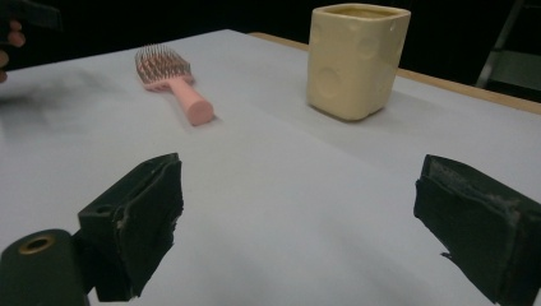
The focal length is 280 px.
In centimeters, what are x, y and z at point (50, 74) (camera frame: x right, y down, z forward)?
(-36.0, -12.8, 45.1)

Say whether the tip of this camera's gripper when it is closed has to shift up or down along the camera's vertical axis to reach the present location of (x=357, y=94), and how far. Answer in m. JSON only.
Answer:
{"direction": "up", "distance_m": 0.067}

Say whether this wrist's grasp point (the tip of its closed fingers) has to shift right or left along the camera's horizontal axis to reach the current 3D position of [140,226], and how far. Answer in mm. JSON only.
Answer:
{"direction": "left", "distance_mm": 41}

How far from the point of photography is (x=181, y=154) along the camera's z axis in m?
0.269

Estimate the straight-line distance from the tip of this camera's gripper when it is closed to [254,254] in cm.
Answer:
9.2

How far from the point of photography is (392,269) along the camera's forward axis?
0.170 m

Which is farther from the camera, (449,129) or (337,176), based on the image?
(449,129)

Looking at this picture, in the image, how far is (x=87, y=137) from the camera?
0.298m

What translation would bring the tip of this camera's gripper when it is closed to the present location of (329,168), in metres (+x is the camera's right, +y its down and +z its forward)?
(0.045, 0.008, 0.138)

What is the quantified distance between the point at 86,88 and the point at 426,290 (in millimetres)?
467

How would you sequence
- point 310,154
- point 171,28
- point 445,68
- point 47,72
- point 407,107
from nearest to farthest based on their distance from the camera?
point 310,154 → point 407,107 → point 47,72 → point 171,28 → point 445,68

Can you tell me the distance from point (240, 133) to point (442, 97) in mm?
279

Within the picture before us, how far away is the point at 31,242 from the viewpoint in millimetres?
62

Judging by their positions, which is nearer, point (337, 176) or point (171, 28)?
point (337, 176)

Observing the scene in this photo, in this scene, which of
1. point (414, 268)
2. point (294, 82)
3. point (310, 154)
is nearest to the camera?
point (414, 268)

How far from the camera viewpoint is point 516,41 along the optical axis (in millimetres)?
1314

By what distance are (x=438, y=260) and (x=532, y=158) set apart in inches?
6.90

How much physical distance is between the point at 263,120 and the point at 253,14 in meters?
1.480

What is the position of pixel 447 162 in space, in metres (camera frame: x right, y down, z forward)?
(0.050, 0.003, 0.077)

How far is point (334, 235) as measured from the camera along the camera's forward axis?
19.1cm

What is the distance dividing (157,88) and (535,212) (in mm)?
407

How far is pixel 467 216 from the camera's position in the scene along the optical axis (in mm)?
67

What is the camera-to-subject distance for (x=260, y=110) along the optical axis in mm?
343

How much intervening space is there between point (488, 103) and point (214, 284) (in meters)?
0.394

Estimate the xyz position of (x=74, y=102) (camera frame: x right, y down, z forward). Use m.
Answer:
(-0.259, -0.066, 0.364)

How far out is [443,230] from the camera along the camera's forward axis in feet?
0.251

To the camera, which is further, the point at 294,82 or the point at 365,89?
the point at 294,82
